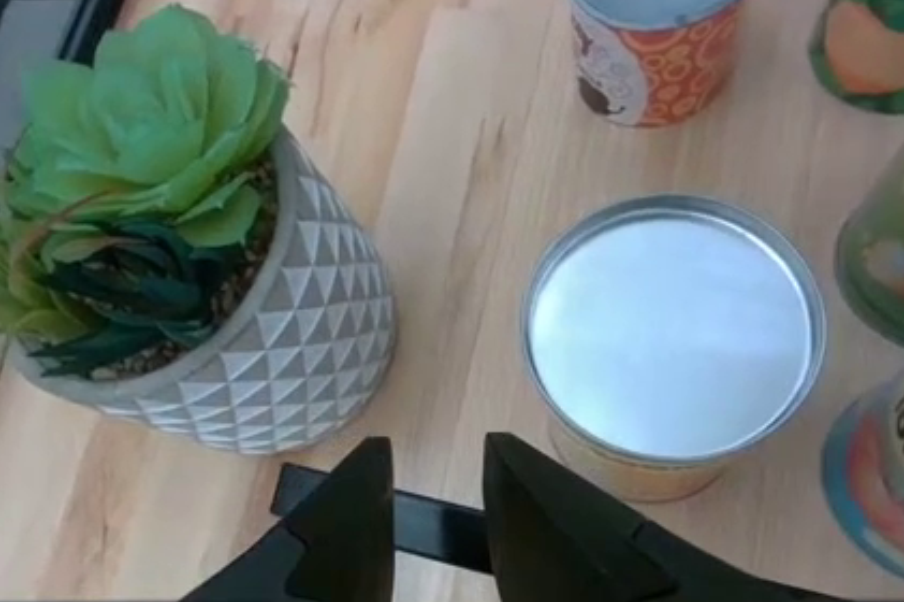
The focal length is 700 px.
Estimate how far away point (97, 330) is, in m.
0.227
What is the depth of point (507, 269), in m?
0.338
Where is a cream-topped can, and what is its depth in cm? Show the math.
Position in the image: (671, 338)
Edges: (537, 384), (819, 300)
Size in pixels = √((819 - 537)² + (384 - 300)²) = 294 px
Real size ≈ 6.8 cm
Depth = focal length · real size / size in pixels = 700 · 6.8 / 294 = 16.2 cm
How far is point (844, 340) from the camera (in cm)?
27.5
